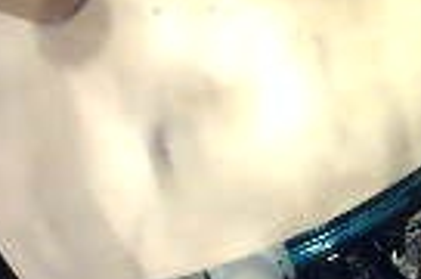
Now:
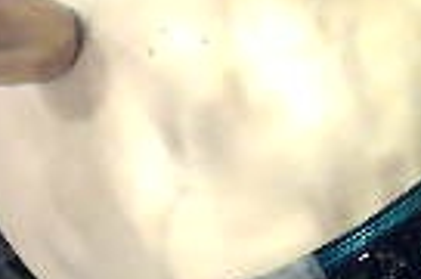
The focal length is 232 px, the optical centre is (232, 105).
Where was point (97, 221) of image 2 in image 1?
[68, 181]
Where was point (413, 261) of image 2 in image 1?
[381, 269]
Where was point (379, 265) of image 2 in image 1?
[348, 268]
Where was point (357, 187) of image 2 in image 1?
[337, 179]
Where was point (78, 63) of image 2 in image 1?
[81, 13]
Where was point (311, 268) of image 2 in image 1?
[282, 259]
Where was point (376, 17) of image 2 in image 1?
[372, 19]
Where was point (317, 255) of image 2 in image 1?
[289, 247]
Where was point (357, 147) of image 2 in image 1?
[341, 138]
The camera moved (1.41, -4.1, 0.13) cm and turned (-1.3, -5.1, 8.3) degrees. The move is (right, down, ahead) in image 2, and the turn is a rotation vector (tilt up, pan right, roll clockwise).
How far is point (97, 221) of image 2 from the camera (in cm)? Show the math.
Same point in image 1: (68, 181)
Lens distortion: too large to triangulate
Depth ≈ 28.0 cm
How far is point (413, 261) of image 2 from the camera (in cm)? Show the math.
Same point in image 1: (381, 269)
Lens distortion: too large to triangulate
Depth ≈ 38.5 cm
